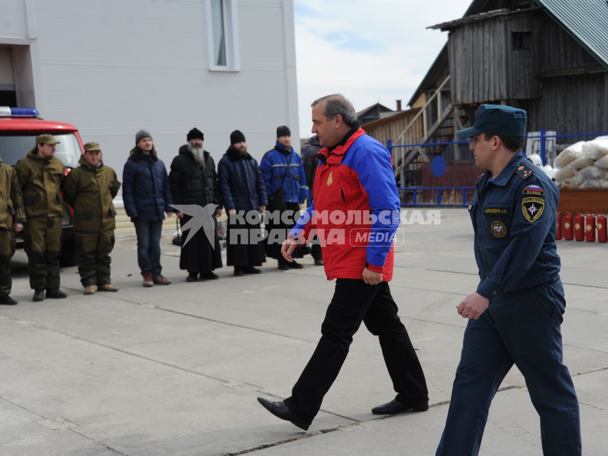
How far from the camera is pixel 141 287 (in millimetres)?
9788

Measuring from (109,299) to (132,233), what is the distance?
26.3ft

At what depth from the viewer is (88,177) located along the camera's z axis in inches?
365

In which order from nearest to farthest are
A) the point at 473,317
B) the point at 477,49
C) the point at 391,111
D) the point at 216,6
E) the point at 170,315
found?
the point at 473,317, the point at 170,315, the point at 216,6, the point at 477,49, the point at 391,111

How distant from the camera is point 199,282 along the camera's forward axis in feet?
33.1

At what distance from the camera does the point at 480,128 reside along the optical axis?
10.7ft

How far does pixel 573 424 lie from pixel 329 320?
1.55 meters

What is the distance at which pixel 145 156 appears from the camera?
383 inches

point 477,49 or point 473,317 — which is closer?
point 473,317

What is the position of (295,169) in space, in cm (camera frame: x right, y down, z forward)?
(-12, -84, 1070)

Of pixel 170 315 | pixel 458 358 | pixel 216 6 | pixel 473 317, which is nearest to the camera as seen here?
pixel 473 317

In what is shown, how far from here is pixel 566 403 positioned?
3.14 meters

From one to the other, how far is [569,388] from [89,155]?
7.38m

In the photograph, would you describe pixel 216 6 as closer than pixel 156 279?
No

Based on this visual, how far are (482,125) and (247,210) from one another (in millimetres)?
7203

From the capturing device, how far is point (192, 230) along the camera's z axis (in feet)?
32.8

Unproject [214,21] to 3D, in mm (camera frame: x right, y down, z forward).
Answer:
(-2150, -4921, 17889)

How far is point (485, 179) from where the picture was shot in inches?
131

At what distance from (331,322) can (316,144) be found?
6559mm

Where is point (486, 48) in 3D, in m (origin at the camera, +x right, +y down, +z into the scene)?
(6.40, -6.29, 26.27)

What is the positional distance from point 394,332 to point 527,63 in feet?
77.5

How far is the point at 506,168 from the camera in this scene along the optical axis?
10.6 ft

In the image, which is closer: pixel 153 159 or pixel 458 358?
pixel 458 358
